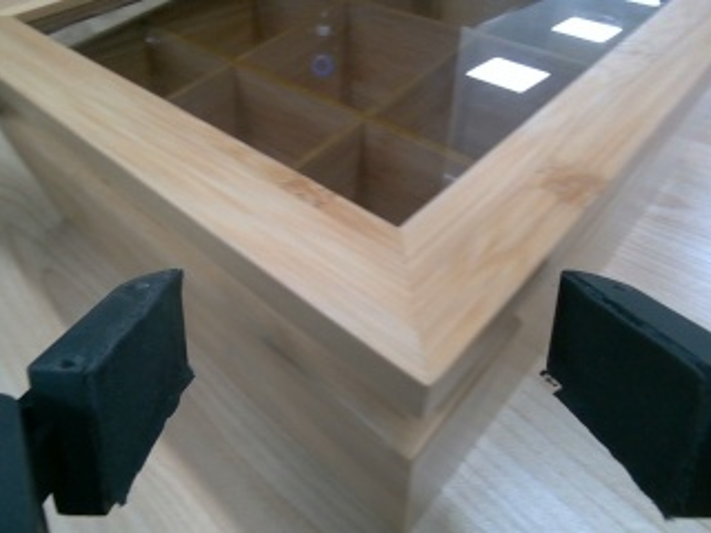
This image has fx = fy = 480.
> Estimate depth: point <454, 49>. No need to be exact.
0.19 m from the camera.
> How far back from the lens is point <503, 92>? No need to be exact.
Roughly 0.18 m.
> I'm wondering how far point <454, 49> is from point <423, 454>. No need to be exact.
That's roughly 0.16 m.
